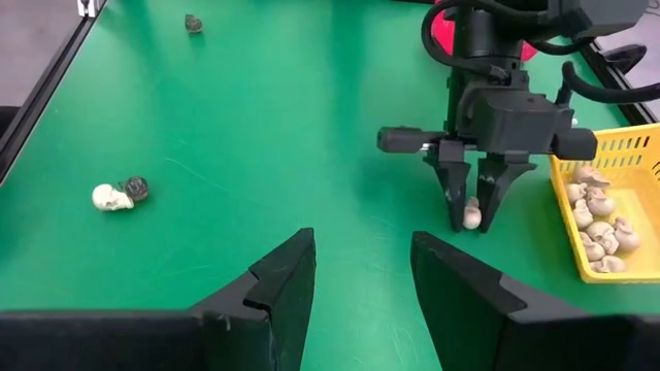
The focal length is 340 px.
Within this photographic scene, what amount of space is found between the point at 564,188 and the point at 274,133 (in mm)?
308

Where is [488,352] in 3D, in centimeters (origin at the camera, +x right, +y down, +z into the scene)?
(2.8, 3.0, 6.1)

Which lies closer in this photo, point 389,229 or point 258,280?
point 258,280

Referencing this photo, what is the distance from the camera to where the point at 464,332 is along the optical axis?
2.75 inches

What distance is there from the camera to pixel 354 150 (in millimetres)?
367

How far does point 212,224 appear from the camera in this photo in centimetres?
29.9

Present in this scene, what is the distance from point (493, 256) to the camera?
1.031 ft

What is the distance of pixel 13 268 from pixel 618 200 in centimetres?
56.6

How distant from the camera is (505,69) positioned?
27.4 cm

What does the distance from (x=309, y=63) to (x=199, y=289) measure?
0.310 m

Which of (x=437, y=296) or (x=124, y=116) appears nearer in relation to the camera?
(x=437, y=296)

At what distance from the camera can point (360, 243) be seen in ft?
0.994

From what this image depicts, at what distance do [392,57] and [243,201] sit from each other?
11.81 inches

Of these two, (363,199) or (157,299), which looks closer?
(157,299)

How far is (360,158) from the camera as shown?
363 mm

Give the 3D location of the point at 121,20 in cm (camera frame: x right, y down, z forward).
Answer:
(-28.6, -22.4, 44.5)

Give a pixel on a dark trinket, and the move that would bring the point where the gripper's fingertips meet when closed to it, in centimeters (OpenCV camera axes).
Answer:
[138,188], offset (-18.8, -1.8, 19.3)

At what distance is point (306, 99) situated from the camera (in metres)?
0.404
